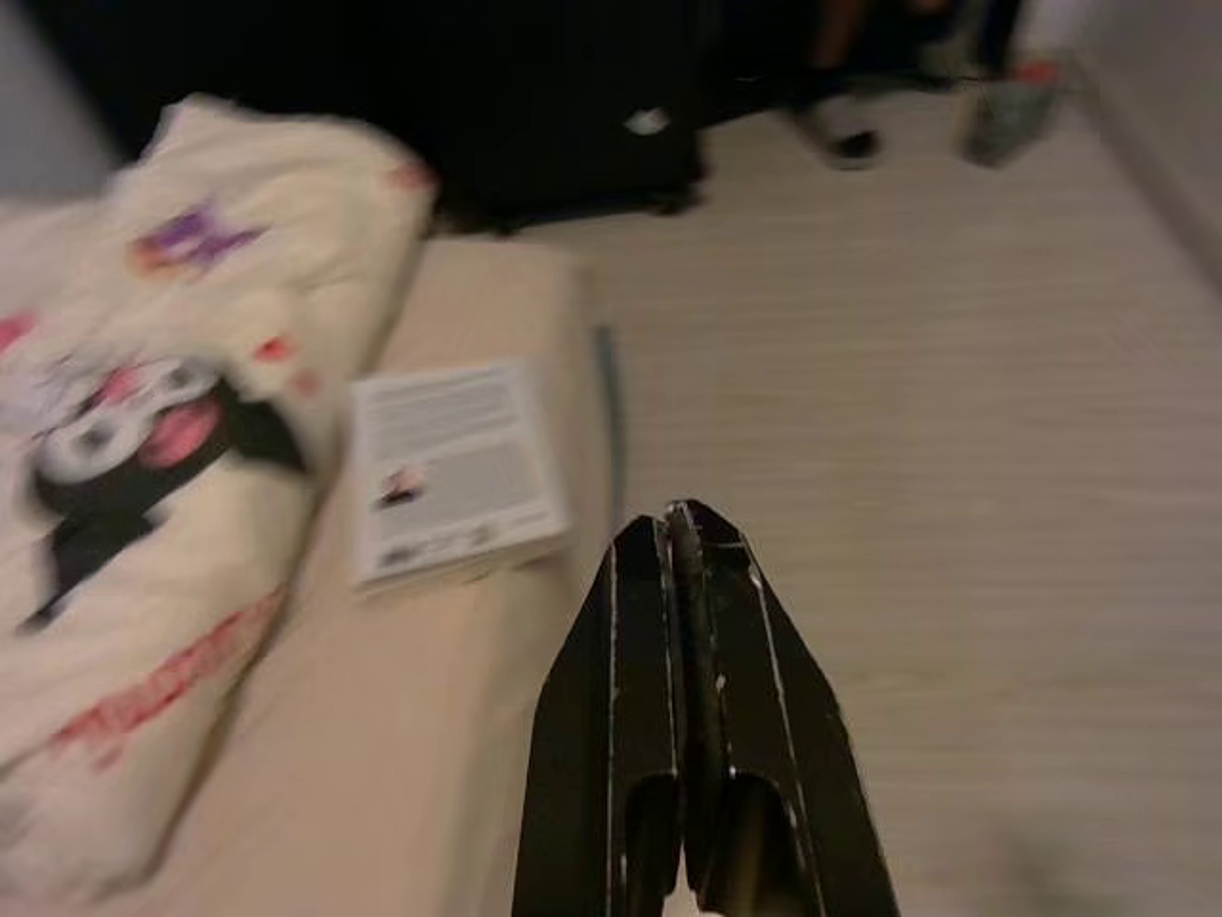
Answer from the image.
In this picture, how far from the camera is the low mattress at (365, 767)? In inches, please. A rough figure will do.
17in.
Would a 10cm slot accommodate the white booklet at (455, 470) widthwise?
No.
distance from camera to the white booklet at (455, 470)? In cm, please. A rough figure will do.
57cm.
